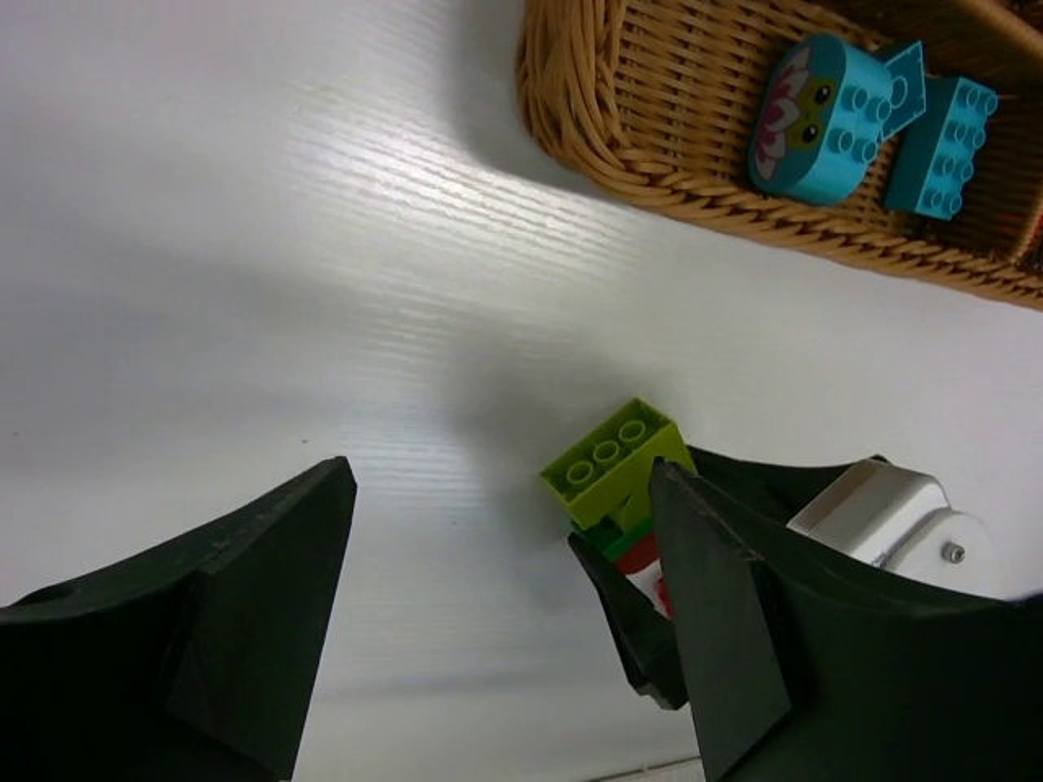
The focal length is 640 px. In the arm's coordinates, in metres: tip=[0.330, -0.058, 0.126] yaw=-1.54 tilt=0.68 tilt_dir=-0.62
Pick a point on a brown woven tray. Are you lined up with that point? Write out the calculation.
Brown woven tray: pixel (639, 90)
Where the gripper would land if lowered vertically: (373, 345)
Gap right in the picture ≈ 0.110 m
Gap up in the picture ≈ 0.094 m
Picture right, in the arm's axes = (cos(yaw), sin(yaw)) = (cos(-1.54), sin(-1.54)) = (0.031, -1.000)
Picture up, in the arm's axes = (-sin(yaw), cos(yaw)) = (1.000, 0.031)
Move = gap right · picture right + gap up · picture up = 0.110 · (0.031, -1.000) + 0.094 · (1.000, 0.031) = (0.097, -0.107) m
New position = tip + move = (0.330, -0.058) + (0.097, -0.107) = (0.427, -0.165) m
Distance to move = √(0.097² + (-0.107)²) = 0.144 m
Lined up (within 0.02 m)? 0.144 ≥ 0.02, so no
